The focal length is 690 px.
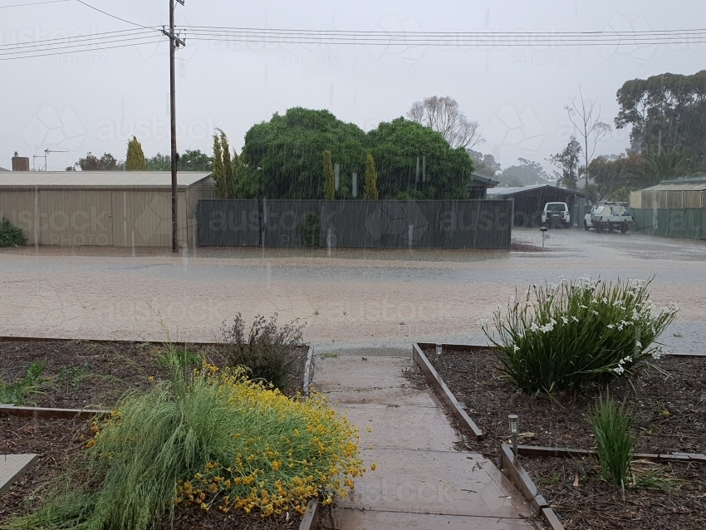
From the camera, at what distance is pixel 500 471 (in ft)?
14.2

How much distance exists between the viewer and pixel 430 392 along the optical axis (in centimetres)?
631

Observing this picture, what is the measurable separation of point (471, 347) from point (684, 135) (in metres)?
55.1

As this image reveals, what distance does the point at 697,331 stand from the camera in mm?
9672

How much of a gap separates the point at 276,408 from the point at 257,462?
554mm

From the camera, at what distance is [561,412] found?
5.29 meters

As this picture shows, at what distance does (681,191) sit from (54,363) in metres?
40.9

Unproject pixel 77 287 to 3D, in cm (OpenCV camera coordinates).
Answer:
(-568, 45, 1421)

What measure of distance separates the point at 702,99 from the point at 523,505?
59.6 m

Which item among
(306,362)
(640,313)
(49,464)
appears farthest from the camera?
(306,362)

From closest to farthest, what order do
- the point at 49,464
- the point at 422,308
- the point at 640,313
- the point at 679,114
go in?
1. the point at 49,464
2. the point at 640,313
3. the point at 422,308
4. the point at 679,114

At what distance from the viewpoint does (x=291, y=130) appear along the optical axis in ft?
95.3

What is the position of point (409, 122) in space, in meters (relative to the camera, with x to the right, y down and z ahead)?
(2.49, -6.23, 30.34)

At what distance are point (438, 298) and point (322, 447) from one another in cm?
939

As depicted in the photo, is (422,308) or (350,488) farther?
(422,308)

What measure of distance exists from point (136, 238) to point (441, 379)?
22.6m

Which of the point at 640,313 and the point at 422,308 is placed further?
the point at 422,308

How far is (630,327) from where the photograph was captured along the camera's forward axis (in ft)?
18.4

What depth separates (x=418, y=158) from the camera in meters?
29.1

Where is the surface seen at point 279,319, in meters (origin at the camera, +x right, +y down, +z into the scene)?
(-1.12, 0.83, 10.51)

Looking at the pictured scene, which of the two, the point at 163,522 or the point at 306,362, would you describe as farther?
the point at 306,362

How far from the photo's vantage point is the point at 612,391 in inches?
224

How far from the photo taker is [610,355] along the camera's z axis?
558 centimetres
